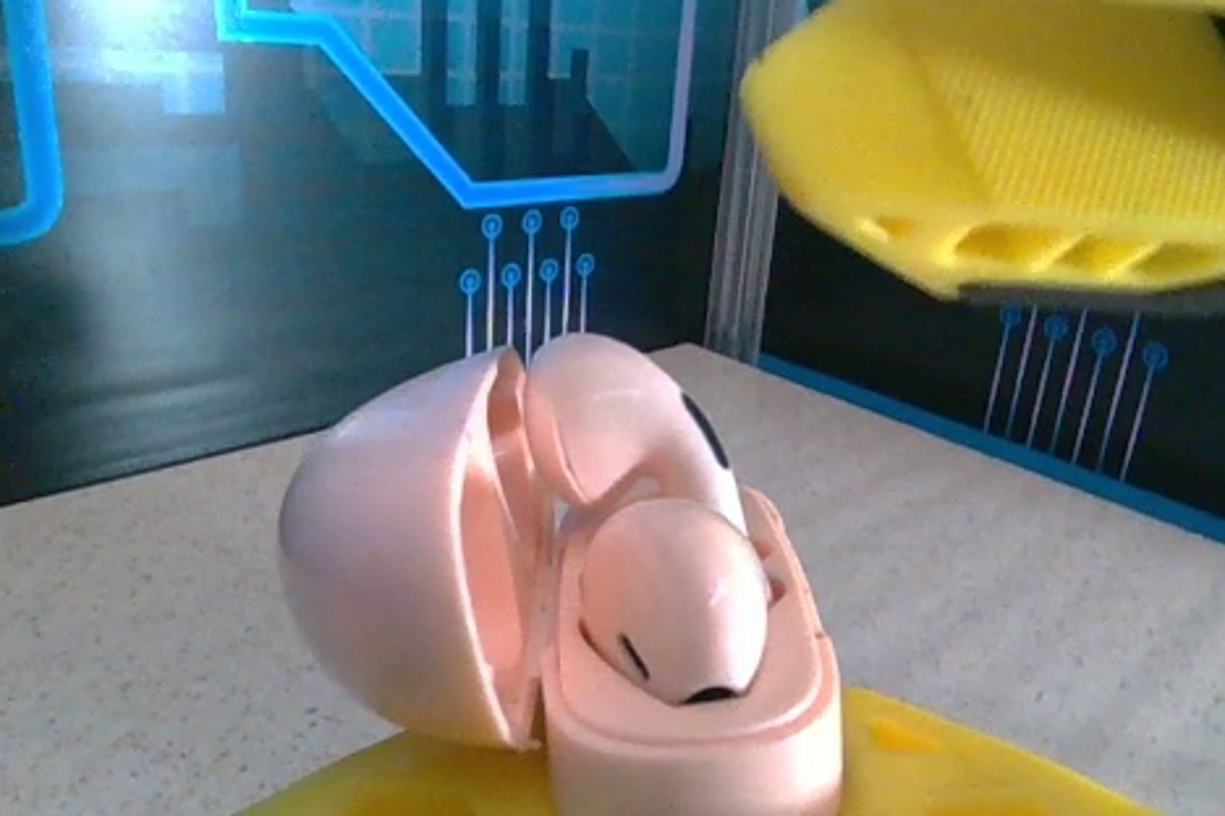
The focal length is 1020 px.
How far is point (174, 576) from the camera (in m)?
0.50
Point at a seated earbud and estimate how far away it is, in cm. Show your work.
Position in the image: (671, 576)
Edges: (674, 500), (674, 702)
Size in the image = 702 - 500 = 202 px
Actual size ≈ 1.4 cm
Distance = focal length × actual size / size in the image = 1020 × 1.4 / 202 = 7.1 cm
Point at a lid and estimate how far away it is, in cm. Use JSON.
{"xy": [414, 511], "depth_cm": 6.2}
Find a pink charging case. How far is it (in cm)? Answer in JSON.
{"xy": [433, 576], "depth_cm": 6.0}
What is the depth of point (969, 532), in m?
0.62
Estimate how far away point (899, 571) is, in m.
0.57
